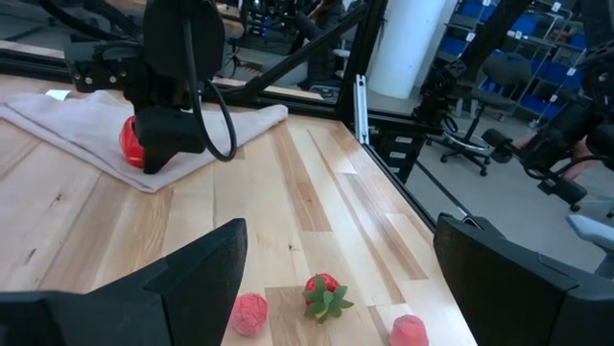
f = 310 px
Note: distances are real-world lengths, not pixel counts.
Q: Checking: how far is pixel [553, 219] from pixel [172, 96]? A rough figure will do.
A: Best guess: 3257 millimeters.
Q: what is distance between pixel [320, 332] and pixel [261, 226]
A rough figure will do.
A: It comes to 131 millimeters.
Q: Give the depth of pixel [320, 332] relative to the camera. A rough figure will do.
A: Close to 247 millimeters.
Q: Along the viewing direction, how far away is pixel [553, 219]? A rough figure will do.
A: Close to 2644 millimeters.
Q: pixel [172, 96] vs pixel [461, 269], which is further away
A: The farther one is pixel [172, 96].
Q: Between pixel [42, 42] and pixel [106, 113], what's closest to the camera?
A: Pixel [106, 113].
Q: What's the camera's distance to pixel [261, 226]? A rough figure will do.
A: Roughly 339 millimeters from the viewpoint.
